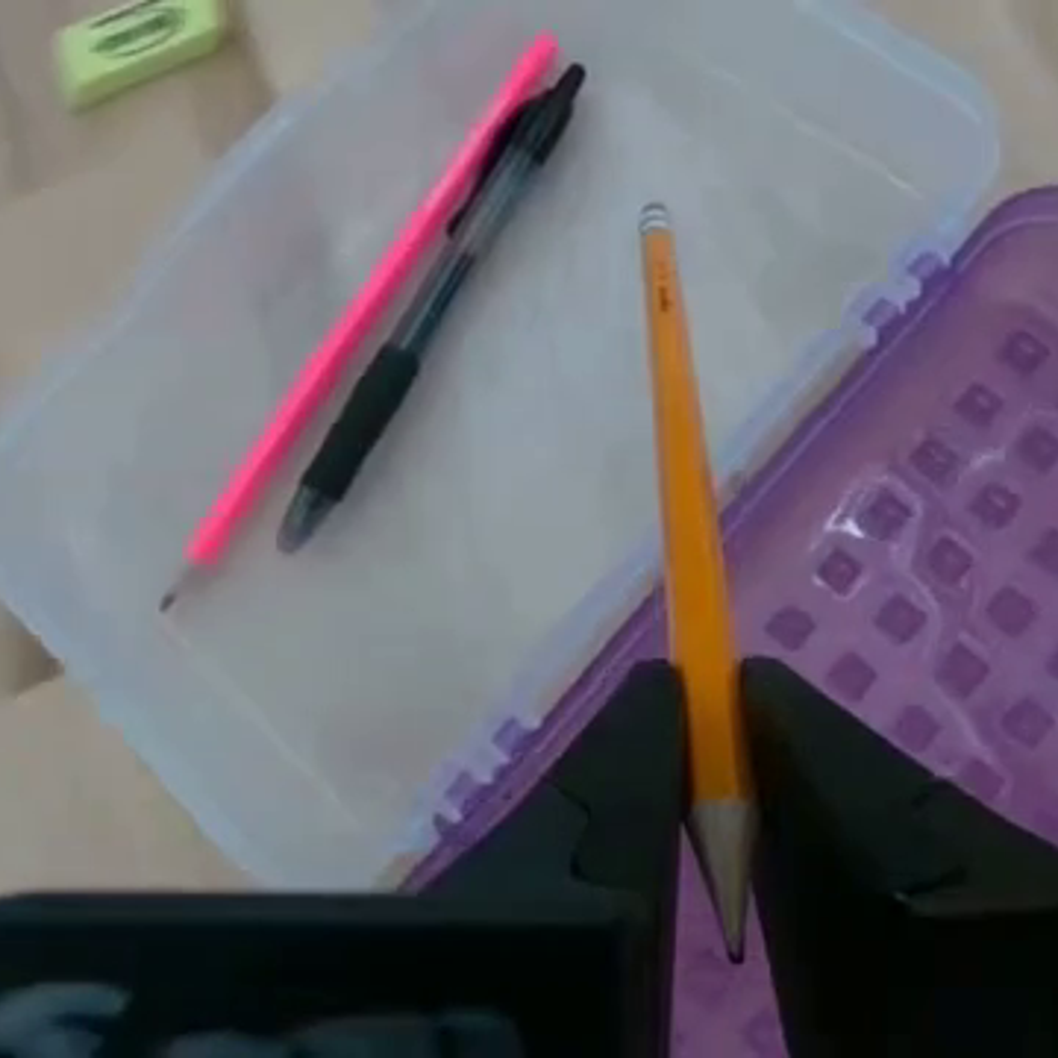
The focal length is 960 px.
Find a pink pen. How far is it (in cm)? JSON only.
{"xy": [315, 383], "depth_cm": 23.0}
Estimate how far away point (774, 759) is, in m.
0.083
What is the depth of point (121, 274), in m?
0.247
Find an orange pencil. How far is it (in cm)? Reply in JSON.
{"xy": [718, 824], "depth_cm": 8.7}
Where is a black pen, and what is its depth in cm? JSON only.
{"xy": [374, 401], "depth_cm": 22.4}
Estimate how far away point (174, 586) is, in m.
0.226
